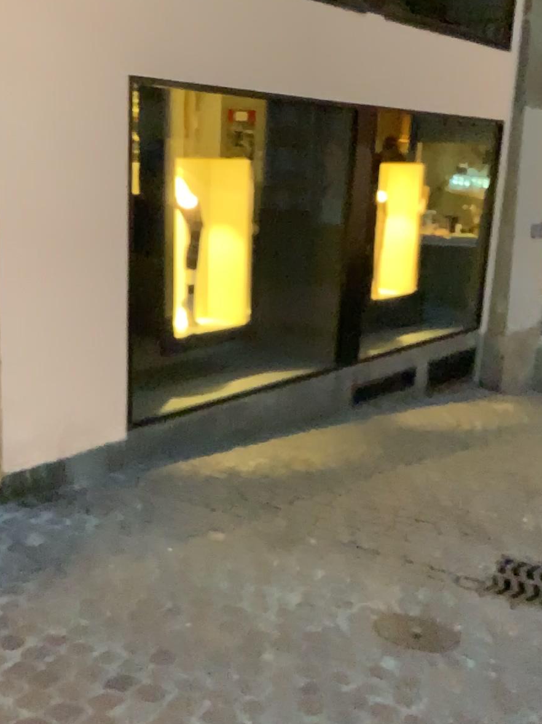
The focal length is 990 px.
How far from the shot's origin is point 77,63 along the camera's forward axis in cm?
426

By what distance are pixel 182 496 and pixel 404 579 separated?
1.21 meters

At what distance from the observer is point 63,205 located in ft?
14.2

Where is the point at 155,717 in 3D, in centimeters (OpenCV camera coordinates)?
(-31, 96, 260)

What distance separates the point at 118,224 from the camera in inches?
179

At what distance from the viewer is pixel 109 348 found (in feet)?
15.3

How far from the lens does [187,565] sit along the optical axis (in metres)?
3.72

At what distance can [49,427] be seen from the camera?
14.7ft

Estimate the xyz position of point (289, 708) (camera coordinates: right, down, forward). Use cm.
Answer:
(5, 97, 270)

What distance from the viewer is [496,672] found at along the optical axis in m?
3.04

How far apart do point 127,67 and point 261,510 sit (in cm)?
208

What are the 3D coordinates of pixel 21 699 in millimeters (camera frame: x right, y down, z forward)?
(-685, 926, 2640)

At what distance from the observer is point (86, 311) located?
4504mm

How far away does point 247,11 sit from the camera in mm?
5078
